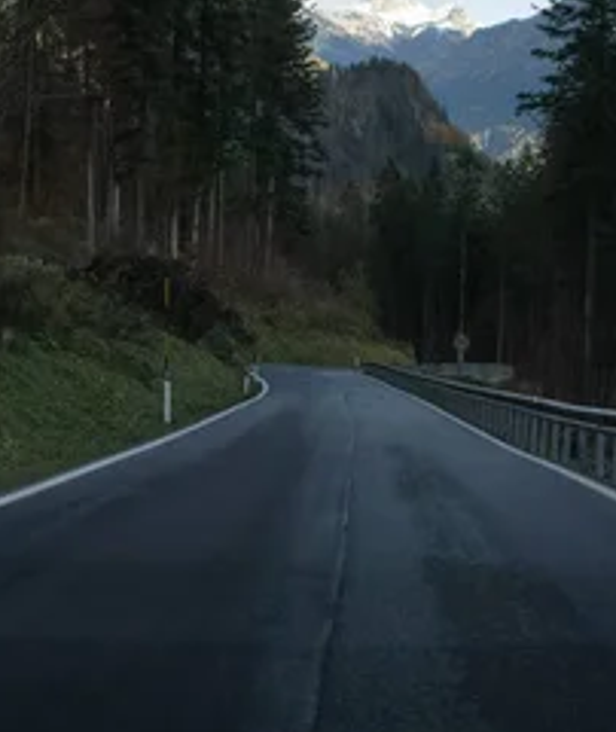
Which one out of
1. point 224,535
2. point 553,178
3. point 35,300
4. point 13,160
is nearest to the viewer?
point 224,535

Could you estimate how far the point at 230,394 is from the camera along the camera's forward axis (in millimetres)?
42198

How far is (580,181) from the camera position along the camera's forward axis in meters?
54.0

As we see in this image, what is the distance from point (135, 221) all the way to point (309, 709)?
6569 centimetres

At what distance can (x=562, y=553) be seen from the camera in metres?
11.3

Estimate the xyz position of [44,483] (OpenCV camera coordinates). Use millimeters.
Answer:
(-2800, 1227, 16235)

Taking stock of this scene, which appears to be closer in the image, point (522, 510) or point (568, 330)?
point (522, 510)

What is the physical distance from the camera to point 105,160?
6613 centimetres

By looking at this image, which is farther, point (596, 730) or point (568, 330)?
point (568, 330)

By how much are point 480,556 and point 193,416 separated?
21.6 metres

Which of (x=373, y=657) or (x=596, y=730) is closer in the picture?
(x=596, y=730)

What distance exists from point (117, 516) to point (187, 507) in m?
1.02

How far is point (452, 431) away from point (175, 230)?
41.5 meters

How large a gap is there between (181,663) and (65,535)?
4793 millimetres

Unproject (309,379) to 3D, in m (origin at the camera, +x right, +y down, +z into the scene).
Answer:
(0.06, 0.49, 58.58)

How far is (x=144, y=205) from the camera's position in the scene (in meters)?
70.9

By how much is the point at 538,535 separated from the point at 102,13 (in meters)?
44.7

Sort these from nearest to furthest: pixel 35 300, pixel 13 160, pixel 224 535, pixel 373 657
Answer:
pixel 373 657, pixel 224 535, pixel 35 300, pixel 13 160

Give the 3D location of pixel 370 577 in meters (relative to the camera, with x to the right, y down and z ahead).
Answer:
(0.41, 1.37, 10.05)

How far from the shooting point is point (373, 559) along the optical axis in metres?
10.9

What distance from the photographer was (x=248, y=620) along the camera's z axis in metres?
8.36

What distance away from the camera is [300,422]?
1156 inches

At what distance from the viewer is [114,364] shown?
112ft
